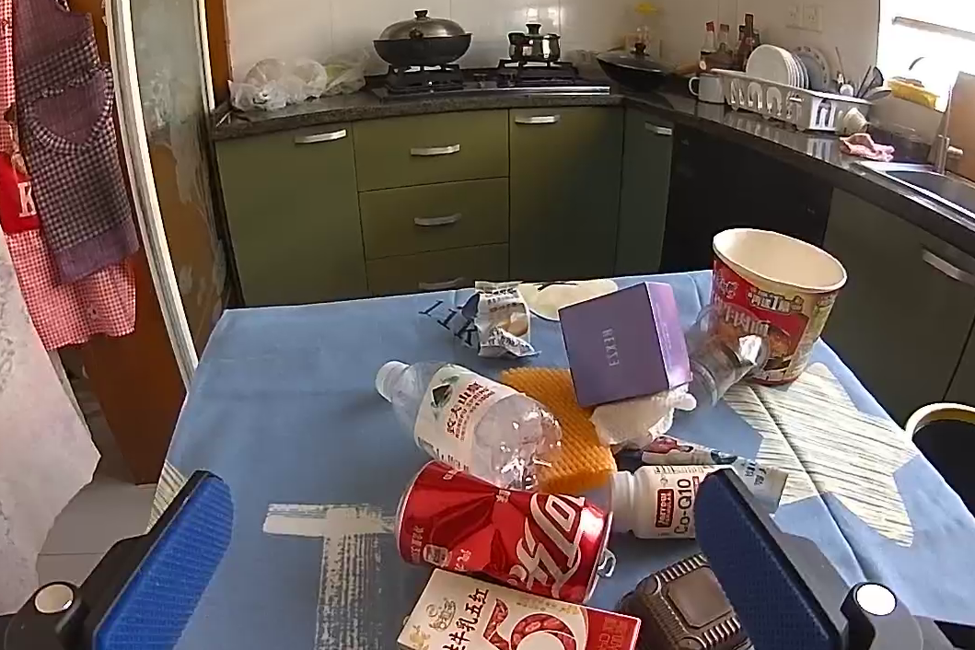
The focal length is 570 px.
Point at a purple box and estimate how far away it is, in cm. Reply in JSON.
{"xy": [625, 337], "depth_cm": 39.2}
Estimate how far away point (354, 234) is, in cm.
168.5
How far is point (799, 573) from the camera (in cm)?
7.1
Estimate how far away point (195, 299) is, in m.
1.226
